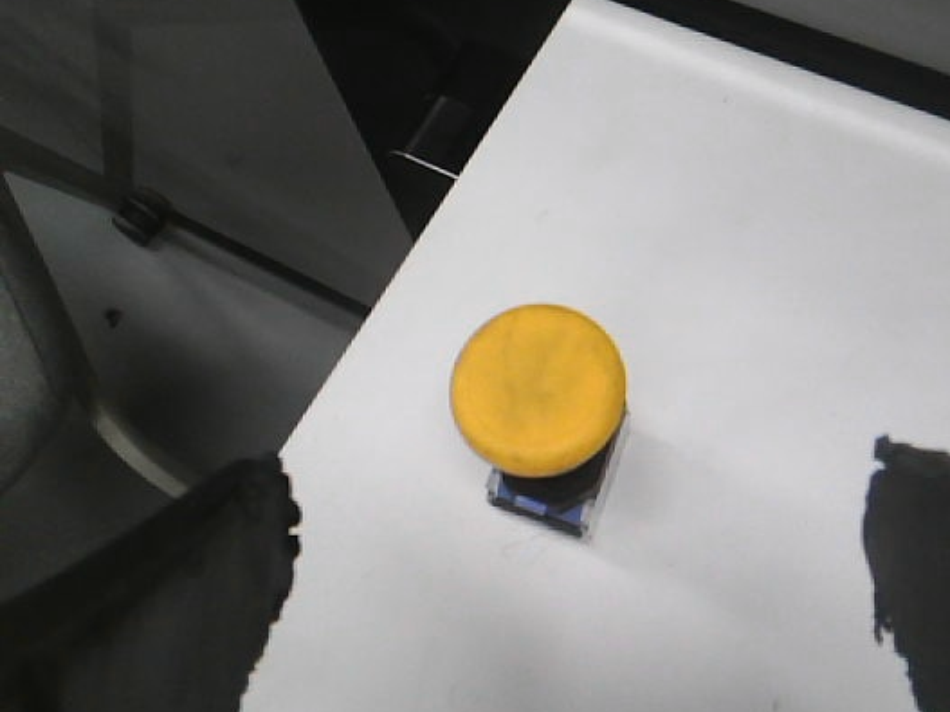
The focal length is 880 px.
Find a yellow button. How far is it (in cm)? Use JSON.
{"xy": [538, 375], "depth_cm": 18.7}
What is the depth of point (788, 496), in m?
0.247
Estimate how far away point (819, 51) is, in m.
0.307
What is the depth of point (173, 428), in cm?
102.7
